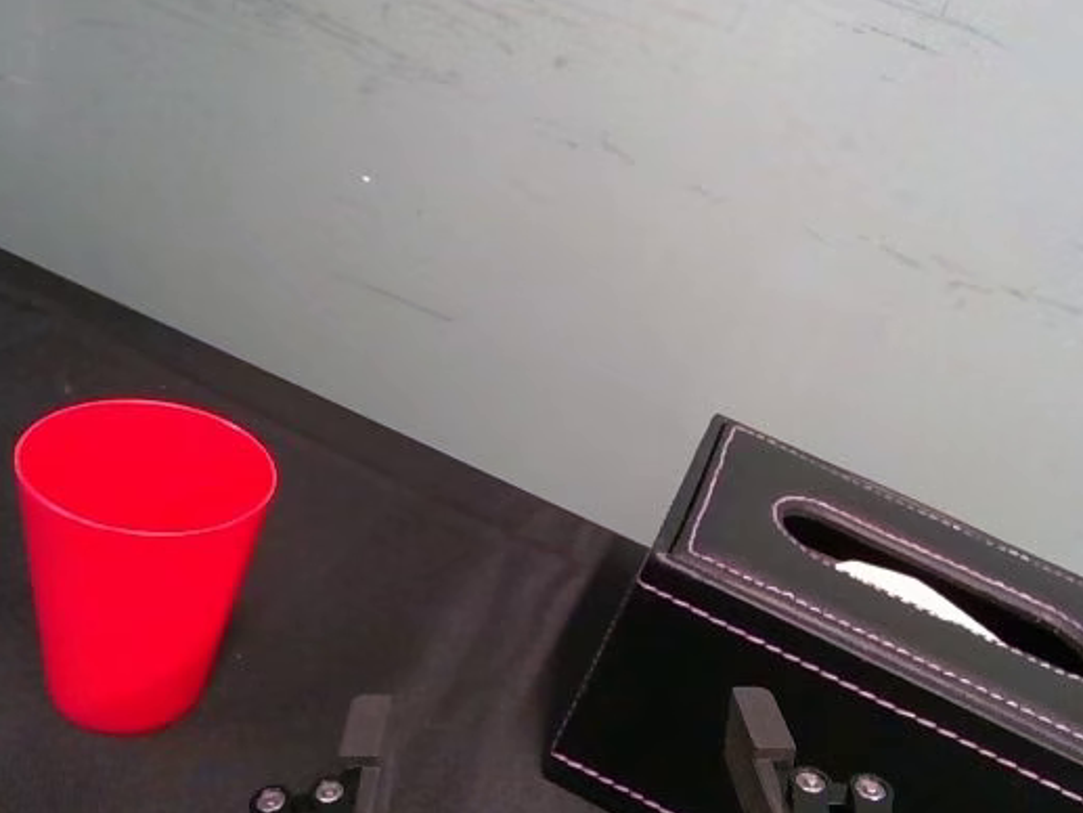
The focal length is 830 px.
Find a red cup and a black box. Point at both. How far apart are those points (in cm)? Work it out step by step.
Red cup: at (145, 495), depth ≈ 25.6 cm
Black box: at (1019, 744), depth ≈ 21.0 cm
Offset across the image ≈ 25.2 cm
Depth offset = 25.6 - 21.0 = 4.6 cm
Distance = √(offset across the image² + depth offset²) = √(25.2² + 4.6²) = 25.6 cm
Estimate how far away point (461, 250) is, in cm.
69.2
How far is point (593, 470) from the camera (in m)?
0.734
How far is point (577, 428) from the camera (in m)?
0.723
